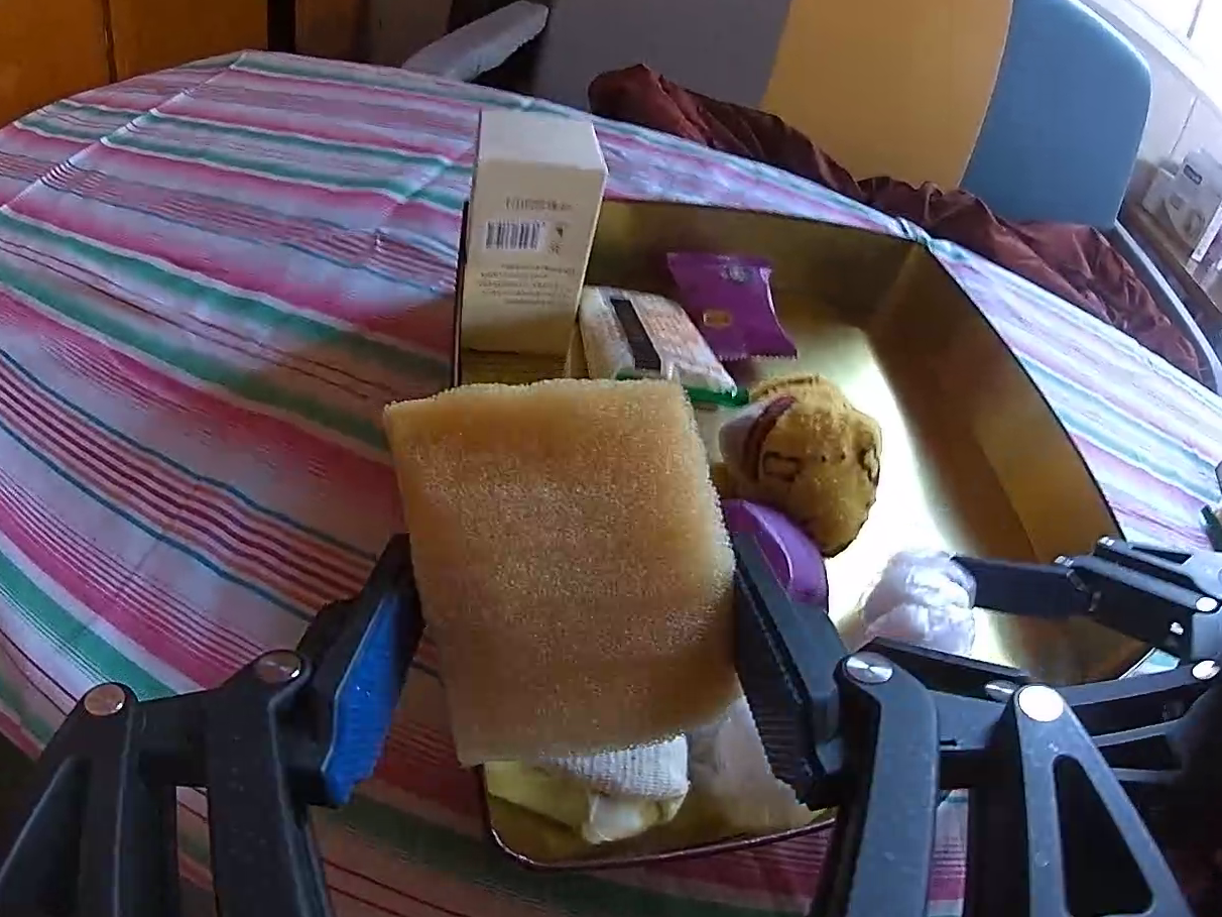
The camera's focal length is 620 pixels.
Input: I'm about to grab the tan sponge located at (x=565, y=565). How wide is it? Tell me briefly.
Output: Looks like 5.4 cm.
Input: whats closer to the camera the tan sponge located at (x=565, y=565) or the gold tray located at (x=937, y=323)
Tell me briefly.
Output: The tan sponge.
Input: What is the distance between the gold tray located at (x=937, y=323) and the tan sponge located at (x=565, y=565), measured point to point? Tell me briefly.
Output: They're about 31.6 cm apart.
Input: Please tell me the depth of the striped cloth located at (x=161, y=282) as seen from the camera. Tell me briefly.
Output: I'd estimate 28.6 cm.
